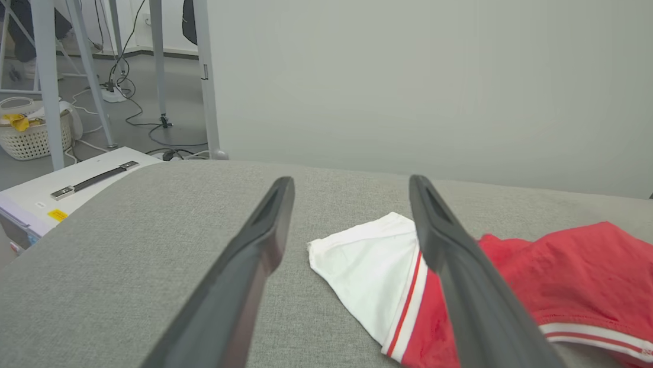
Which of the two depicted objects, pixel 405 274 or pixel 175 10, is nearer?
pixel 405 274

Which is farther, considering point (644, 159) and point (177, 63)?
point (177, 63)

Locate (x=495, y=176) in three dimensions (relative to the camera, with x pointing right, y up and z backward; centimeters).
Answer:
(39.7, 1.7, -65.8)

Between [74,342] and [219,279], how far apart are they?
22.6 centimetres

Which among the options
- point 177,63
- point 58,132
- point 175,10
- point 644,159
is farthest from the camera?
point 177,63

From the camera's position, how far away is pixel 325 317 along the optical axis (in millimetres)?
238

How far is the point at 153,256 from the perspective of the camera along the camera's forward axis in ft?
0.918

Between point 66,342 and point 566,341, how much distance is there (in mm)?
384

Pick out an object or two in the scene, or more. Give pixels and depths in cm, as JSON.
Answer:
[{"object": "laundry basket", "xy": [26, 134], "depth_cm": 92.4}, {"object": "garment", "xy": [559, 282], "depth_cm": 22.1}]

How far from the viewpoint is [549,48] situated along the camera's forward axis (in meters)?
0.505

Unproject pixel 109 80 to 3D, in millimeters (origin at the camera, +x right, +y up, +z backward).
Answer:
(-1208, 573, -1583)

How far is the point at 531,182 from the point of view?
2.148 ft

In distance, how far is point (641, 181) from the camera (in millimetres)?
623

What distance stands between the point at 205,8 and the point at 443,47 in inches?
18.41

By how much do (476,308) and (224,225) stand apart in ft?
0.964

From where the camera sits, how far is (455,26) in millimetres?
507

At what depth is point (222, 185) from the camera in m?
0.389

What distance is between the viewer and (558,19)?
1.570 feet
